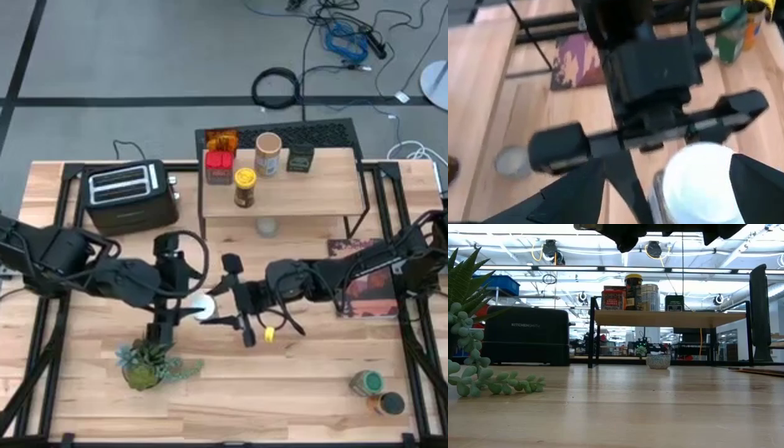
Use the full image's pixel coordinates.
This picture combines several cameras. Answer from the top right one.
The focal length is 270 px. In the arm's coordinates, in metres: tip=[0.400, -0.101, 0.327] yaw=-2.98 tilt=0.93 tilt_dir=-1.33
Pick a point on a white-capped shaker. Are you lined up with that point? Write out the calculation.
White-capped shaker: at (699, 195)
Spot straight below the gripper: (667, 182)
Gap right in the picture ≈ 0.013 m
Gap up in the picture ≈ -0.006 m
Picture right, in the arm's axes = (cos(yaw), sin(yaw)) = (cos(-2.98), sin(-2.98)) = (-0.987, -0.161)
Picture up, in the arm's axes = (-sin(yaw), cos(yaw)) = (0.161, -0.987)
Move = gap right × picture right + gap up × picture up = 0.013 × (-0.987, -0.161) + (-0.006) × (0.161, -0.987) = (-0.014, 0.004) m
New position = tip + move = (0.400, -0.101) + (-0.014, 0.004) = (0.386, -0.097) m
Distance to move = √((-0.014)² + 0.004²) = 0.015 m
Lined up (within 0.02 m)? 0.015 < 0.02, so yes
